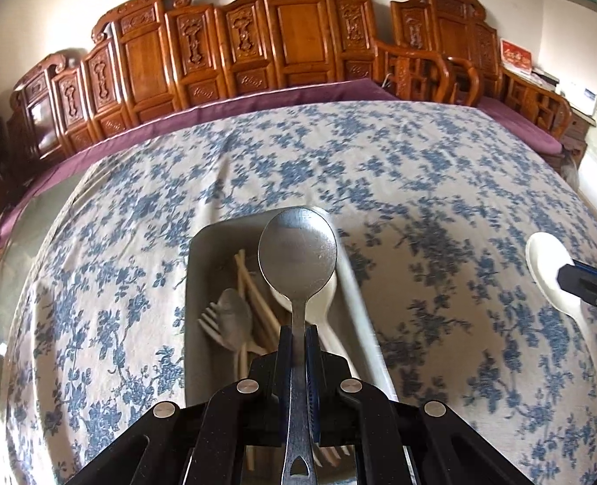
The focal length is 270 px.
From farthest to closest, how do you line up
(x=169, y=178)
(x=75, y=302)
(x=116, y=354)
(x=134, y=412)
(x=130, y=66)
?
(x=130, y=66) > (x=169, y=178) > (x=75, y=302) > (x=116, y=354) > (x=134, y=412)

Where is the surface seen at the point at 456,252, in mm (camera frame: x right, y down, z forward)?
(170, 7, 255)

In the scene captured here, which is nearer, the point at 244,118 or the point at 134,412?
the point at 134,412

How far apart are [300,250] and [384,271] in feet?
0.429

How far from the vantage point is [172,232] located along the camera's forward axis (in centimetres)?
30.9

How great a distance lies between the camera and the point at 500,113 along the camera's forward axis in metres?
0.832

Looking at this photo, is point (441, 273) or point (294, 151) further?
point (294, 151)

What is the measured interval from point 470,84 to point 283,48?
2.516 feet

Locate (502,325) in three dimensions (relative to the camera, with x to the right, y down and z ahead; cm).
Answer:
(19.3, 7.3, 19.2)

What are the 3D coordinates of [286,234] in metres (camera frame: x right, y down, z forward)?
(-0.007, -0.004, 0.152)

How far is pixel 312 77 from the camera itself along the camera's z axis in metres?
1.045

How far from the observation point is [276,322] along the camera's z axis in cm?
20.6

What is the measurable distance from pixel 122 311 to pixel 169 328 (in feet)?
0.230

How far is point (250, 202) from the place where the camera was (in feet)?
1.080

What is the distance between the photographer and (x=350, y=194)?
0.326 metres

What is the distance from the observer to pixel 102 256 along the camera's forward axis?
295mm

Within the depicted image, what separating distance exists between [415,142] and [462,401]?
406mm

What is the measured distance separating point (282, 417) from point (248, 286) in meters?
0.169

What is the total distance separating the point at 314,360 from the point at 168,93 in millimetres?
1292

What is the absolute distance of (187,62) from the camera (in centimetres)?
92.1

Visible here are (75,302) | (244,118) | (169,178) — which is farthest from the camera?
(244,118)

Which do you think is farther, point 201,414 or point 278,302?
point 278,302

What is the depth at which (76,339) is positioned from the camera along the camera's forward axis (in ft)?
0.696
